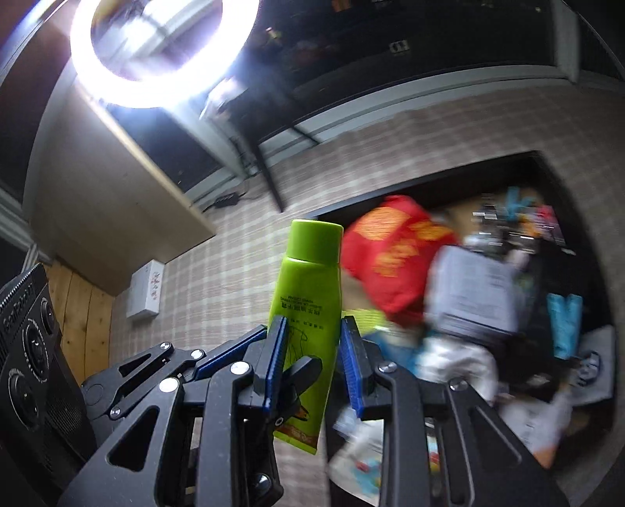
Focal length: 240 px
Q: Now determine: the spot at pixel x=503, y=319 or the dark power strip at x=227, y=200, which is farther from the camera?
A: That's the dark power strip at x=227, y=200.
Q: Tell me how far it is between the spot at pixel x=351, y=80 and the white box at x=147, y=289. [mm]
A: About 580mm, straight-line.
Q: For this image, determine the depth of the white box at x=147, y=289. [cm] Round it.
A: Roughly 43cm from the viewpoint.
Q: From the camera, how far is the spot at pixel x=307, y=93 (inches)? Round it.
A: Approximately 14in.
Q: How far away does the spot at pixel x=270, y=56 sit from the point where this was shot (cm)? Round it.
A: It's roughly 27cm from the lens.
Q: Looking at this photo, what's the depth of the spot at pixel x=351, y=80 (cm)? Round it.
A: About 33cm from the camera.
